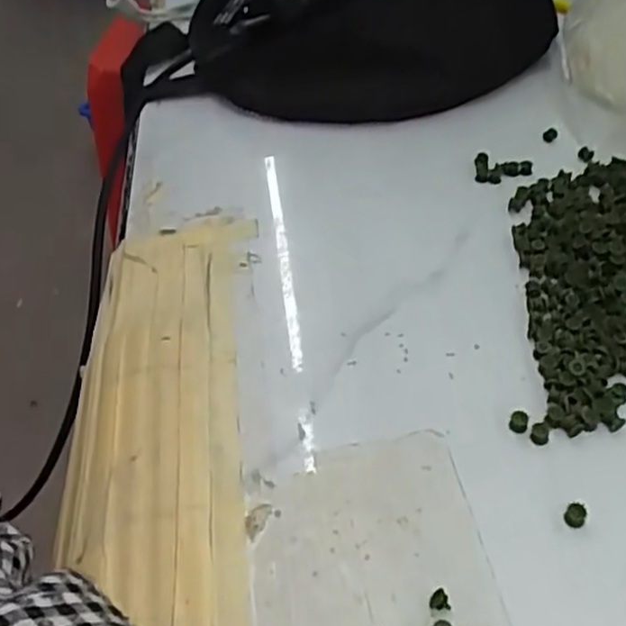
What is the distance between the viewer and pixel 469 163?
425mm

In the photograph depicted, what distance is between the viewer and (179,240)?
1.314ft

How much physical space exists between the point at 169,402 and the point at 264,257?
10.4 centimetres

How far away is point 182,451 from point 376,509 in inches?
3.29

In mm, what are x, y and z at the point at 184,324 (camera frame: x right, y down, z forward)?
(-62, 6, 348)

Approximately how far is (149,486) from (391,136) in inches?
10.77

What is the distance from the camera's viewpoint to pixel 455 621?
251mm

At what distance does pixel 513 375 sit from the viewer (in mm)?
319

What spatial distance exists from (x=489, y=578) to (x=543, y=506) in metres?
0.04

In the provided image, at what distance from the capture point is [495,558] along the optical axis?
26.8 centimetres

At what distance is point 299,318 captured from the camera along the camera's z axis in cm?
35.6

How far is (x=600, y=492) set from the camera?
0.919ft

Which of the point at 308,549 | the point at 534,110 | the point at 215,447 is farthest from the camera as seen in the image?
the point at 534,110

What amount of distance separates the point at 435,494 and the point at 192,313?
0.476 ft

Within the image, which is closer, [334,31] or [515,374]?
[515,374]

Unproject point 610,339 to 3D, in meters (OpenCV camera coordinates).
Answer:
(0.132, 0.012, 0.322)

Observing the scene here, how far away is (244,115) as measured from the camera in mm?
485

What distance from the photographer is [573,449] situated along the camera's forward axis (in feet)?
0.97

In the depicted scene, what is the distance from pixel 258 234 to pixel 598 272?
17.6 centimetres

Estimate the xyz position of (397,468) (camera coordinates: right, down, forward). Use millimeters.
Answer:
(34, 63, 295)

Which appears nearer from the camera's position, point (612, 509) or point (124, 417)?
point (612, 509)

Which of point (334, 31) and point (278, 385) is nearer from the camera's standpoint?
point (278, 385)

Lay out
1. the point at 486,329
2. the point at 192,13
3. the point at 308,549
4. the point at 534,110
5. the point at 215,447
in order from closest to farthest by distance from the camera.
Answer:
the point at 308,549
the point at 215,447
the point at 486,329
the point at 534,110
the point at 192,13
